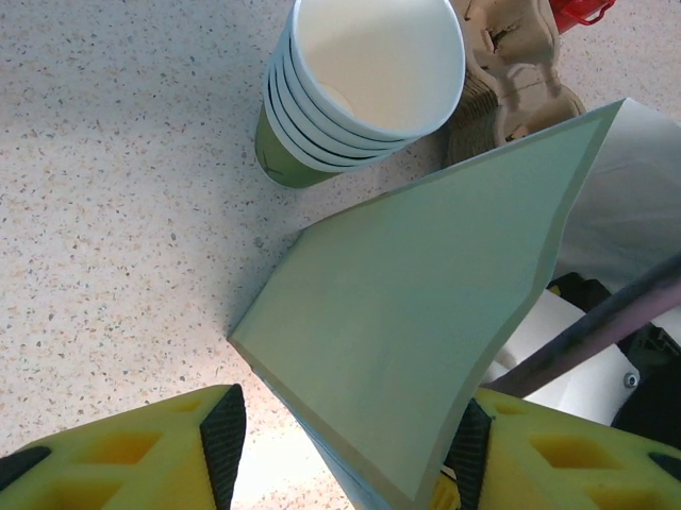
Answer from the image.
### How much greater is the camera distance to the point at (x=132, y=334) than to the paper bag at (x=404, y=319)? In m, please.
around 0.179 metres

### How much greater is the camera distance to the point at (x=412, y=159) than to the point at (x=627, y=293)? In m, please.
around 0.304 metres

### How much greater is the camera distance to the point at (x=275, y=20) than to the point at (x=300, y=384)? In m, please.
around 0.204 metres

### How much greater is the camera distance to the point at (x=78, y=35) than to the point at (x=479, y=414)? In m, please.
around 0.220 metres

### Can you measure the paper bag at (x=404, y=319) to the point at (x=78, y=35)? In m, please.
around 0.326 metres

